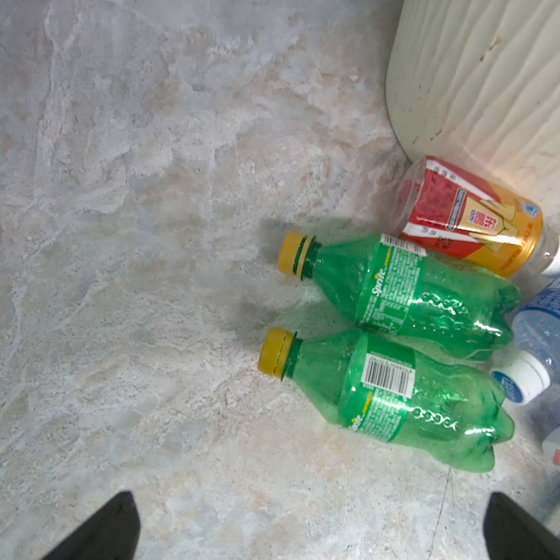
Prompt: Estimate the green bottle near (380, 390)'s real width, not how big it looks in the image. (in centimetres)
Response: I'd put it at 5.5 cm.

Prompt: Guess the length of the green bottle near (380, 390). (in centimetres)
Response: Around 16.0 cm long.

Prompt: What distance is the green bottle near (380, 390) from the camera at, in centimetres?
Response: Looks like 21.3 cm.

